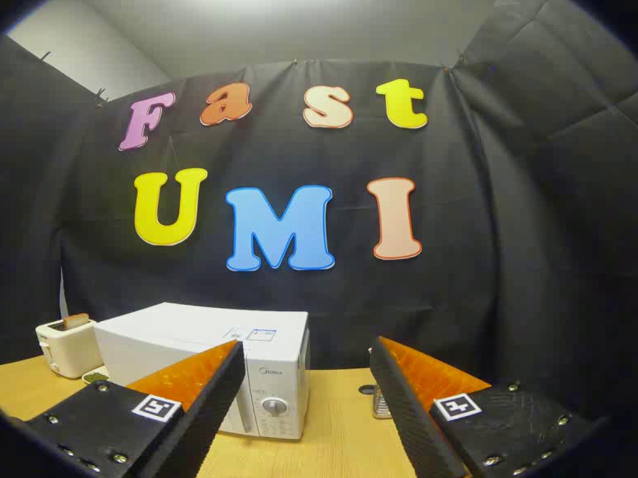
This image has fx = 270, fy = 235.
### What's the as-the-crow-flies distance from the surface at (347, 149) to the surface at (485, 248)? Measure in millimetres. Just the number.
582

### What's the as-the-crow-flies distance from the surface at (423, 115) to the surface at (207, 337)? Measure in millimetres. Just the number.
1012

### What's the as-the-crow-flies distance from the surface at (118, 188) to the surface at (304, 88)? Measure in millimetres. Just the number.
870

### How far does the camera sit from the surface at (423, 115)? Measure in millimetres. Just the number.
833

### Depth reading at the surface at (304, 88)? Measure in millimetres. Just the number.
873

### quick check: the surface at (485, 248) or the surface at (207, 337) closer to cam?
surface at (207, 337)

### How much distance separates the camera from the surface at (347, 149)? Measure in millimetres. Just the number.
837

### Let me know the depth of the surface at (334, 239). Measure in millimetres. Just the number.
809

